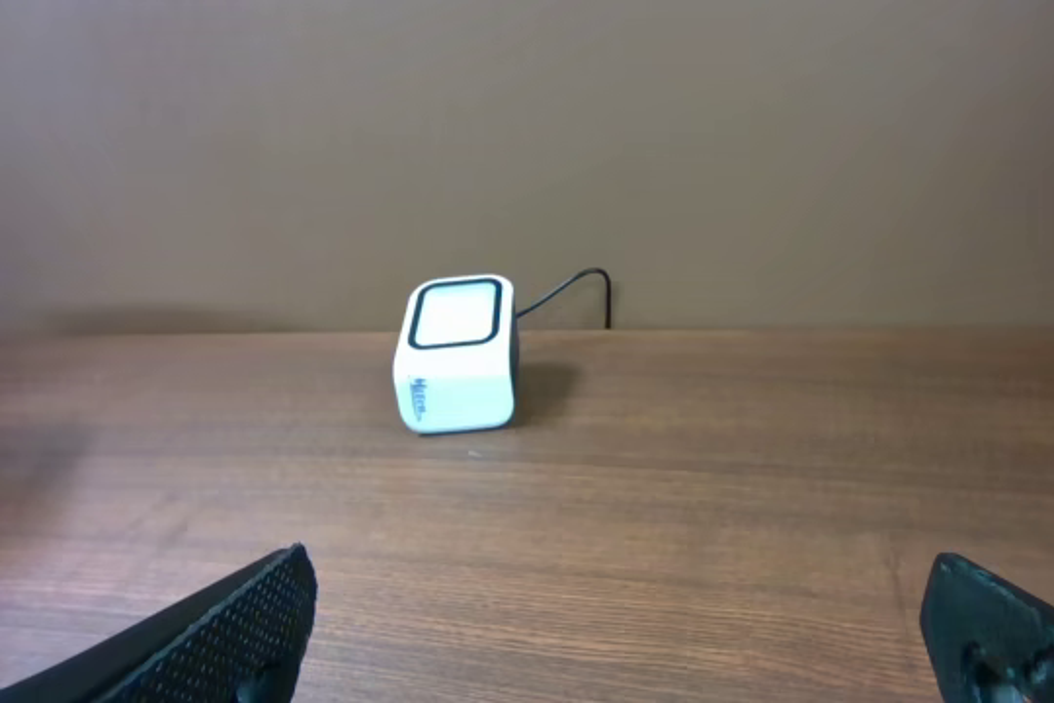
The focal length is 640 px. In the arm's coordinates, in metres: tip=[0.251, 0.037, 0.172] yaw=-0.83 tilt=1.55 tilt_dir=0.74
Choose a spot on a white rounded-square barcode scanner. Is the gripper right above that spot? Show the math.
White rounded-square barcode scanner: pixel (457, 354)
Going straight down, the gripper lands: below the picture
Error right in the picture ≈ -0.134 m
Error up in the picture ≈ 0.361 m
Picture right, in the arm's axes = (cos(yaw), sin(yaw)) = (cos(-0.83), sin(-0.83)) = (0.675, -0.738)
Picture up, in the arm's axes = (-sin(yaw), cos(yaw)) = (0.738, 0.675)
Move = error right * picture right + error up * picture up = -0.134 * (0.675, -0.738) + 0.361 * (0.738, 0.675) = (0.176, 0.343) m
New position = tip + move = (0.251, 0.037) + (0.176, 0.343) = (0.427, 0.380) m
Length of the move = sqrt(0.176^2 + 0.343^2) = 0.386 m
Lined up (within 0.02 m)? 0.386 >= 0.02, so no
